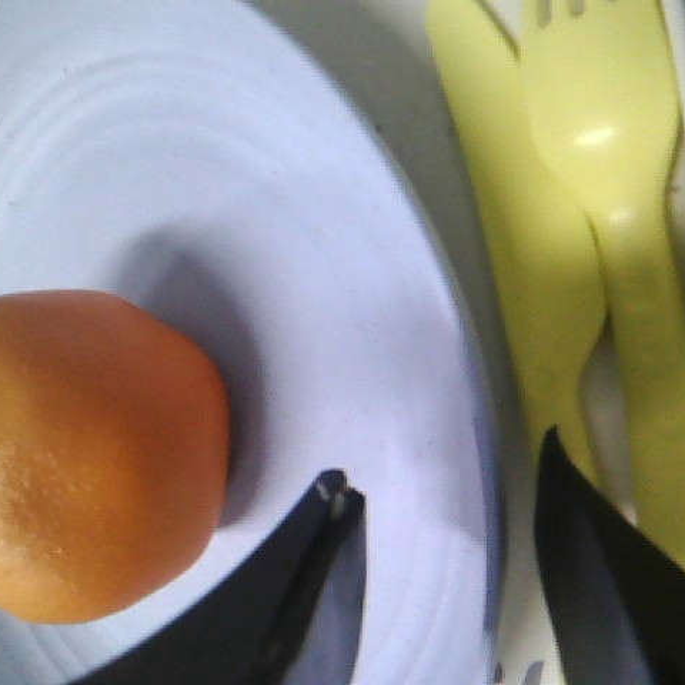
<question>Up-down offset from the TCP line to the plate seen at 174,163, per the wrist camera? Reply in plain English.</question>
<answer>Roughly 0.047 m up.</answer>
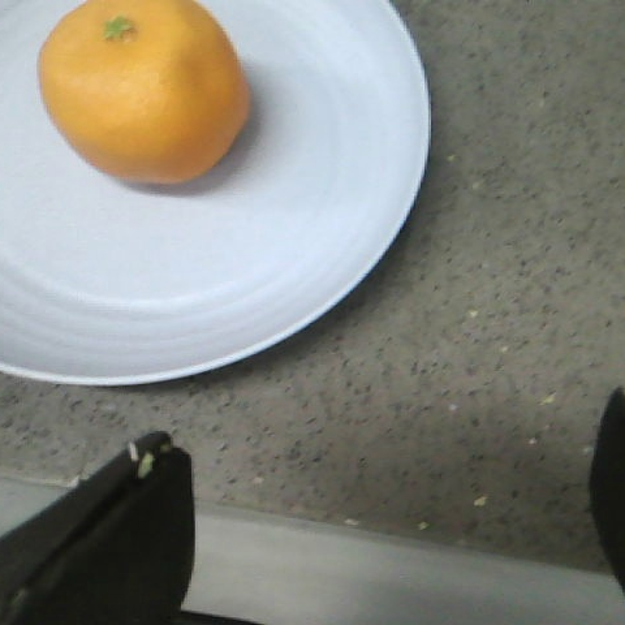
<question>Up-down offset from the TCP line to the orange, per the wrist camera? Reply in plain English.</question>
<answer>Roughly 0.061 m up.</answer>
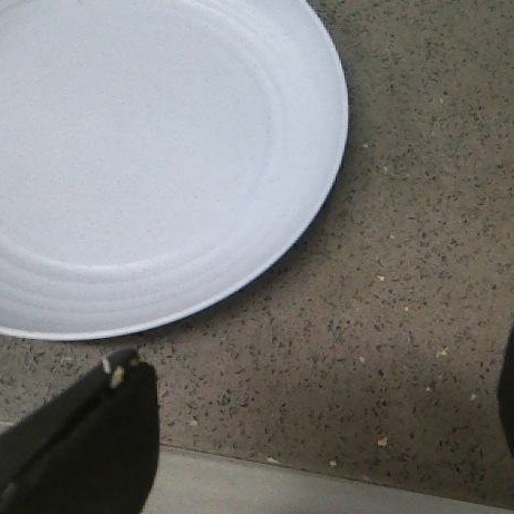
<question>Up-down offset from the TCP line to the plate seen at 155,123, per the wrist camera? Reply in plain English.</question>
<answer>Roughly 0.025 m up.</answer>
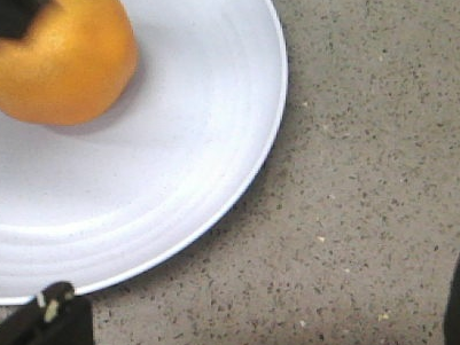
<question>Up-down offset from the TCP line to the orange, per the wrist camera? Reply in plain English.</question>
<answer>Roughly 0.023 m up.</answer>
